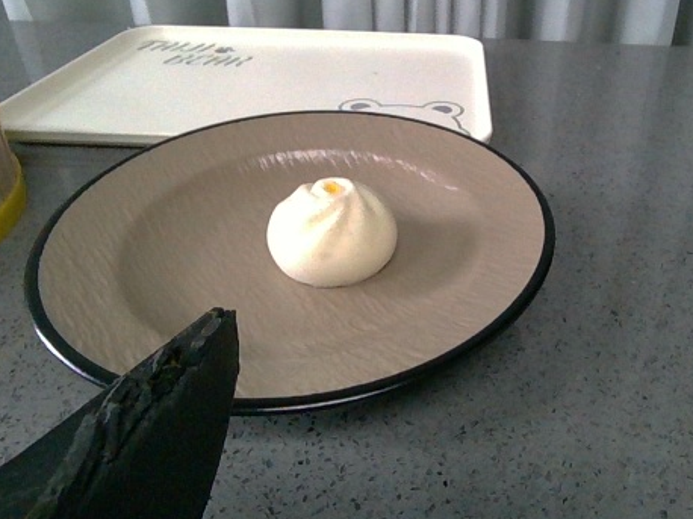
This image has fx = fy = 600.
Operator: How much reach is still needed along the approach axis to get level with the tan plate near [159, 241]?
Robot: Approx. 15.7 centimeters
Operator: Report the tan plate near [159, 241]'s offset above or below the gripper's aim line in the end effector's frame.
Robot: Down: 9.2 centimeters
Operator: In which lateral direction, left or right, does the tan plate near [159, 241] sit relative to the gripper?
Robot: Left
